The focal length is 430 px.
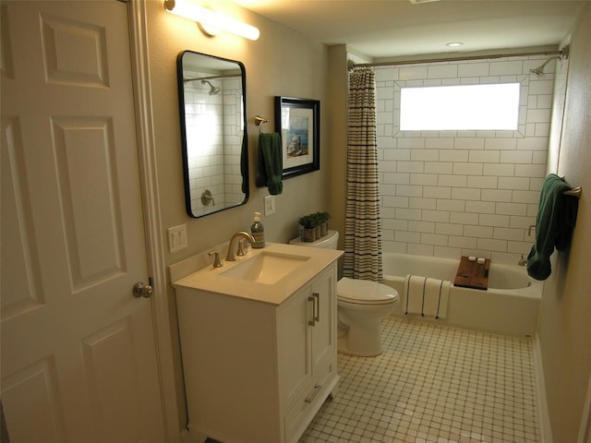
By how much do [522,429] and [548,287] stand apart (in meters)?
1.00

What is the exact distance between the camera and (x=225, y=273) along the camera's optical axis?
7.00 feet

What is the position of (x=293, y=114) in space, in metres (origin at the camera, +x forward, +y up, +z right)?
(2.95, 0.73, -0.02)

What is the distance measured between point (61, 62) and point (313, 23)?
175cm

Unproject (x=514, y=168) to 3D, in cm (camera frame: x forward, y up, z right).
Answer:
(380, 46, 192)

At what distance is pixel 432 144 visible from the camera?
407 cm

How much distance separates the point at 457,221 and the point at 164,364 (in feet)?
10.1

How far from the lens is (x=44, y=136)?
137cm

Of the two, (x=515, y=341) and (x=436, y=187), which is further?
(x=436, y=187)

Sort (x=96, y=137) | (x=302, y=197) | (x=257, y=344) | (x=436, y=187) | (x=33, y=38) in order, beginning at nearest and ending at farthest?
(x=33, y=38) < (x=96, y=137) < (x=257, y=344) < (x=302, y=197) < (x=436, y=187)

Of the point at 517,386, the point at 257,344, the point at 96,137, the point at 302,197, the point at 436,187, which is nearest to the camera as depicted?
the point at 96,137

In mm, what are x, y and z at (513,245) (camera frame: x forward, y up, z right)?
(3902, -220, 1962)

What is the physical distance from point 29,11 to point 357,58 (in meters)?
2.88

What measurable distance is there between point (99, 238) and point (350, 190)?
2328mm

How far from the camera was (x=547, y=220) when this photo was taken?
7.16 feet

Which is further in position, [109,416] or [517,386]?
[517,386]

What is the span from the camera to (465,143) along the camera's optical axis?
3.95m

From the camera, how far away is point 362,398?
2578 millimetres

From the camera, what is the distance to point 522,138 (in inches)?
147

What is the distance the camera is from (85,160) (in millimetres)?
1518

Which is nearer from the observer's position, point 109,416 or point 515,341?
point 109,416

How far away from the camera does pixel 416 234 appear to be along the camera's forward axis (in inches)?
169

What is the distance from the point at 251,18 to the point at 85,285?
5.57 ft
